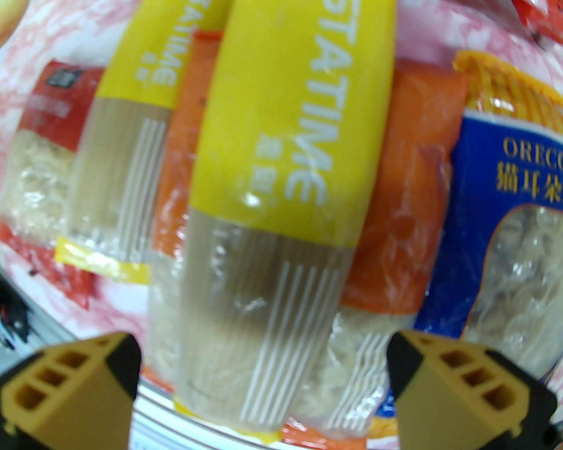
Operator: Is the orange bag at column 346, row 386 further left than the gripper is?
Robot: no
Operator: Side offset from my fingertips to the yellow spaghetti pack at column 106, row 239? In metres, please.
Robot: 0.109 m to the left
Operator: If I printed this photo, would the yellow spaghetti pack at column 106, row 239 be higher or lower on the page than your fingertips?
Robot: higher
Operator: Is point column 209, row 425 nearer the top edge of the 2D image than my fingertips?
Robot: no
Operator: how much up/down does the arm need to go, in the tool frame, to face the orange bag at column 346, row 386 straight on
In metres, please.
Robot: 0.072 m down
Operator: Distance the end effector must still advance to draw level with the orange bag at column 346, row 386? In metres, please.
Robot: 0.023 m
